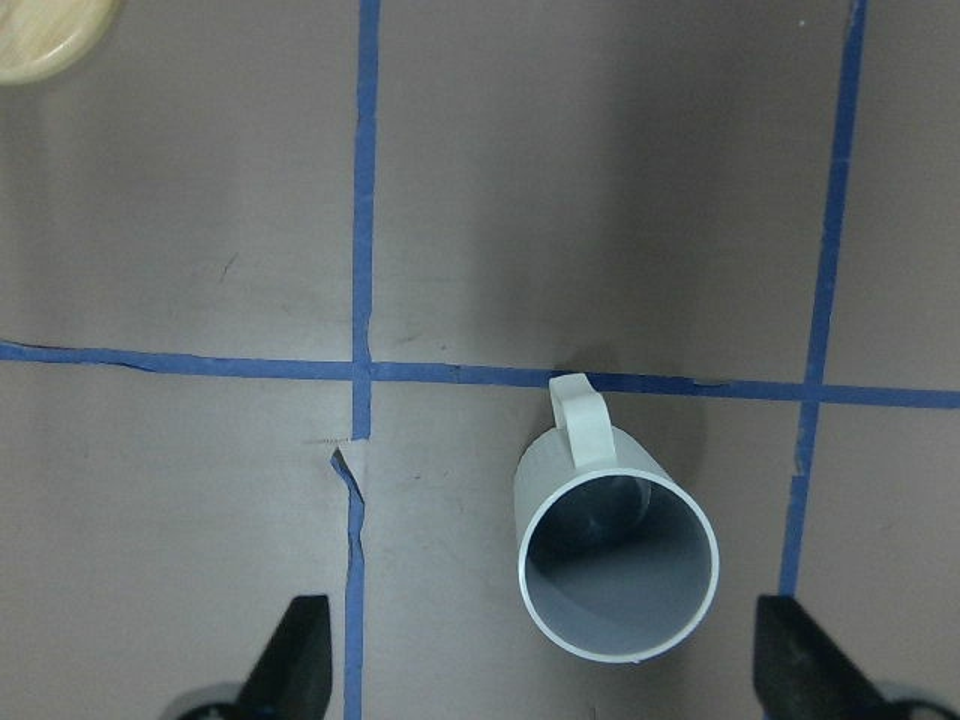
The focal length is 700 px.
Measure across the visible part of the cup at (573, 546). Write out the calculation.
True span ≈ 7.7 cm
Endpoints: (521, 593), (662, 470)
Apparent span = sqrt((662 - 521)^2 + (593 - 470)^2) = 187 px
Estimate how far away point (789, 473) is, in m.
0.380
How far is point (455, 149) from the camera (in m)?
0.352
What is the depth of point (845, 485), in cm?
38.2
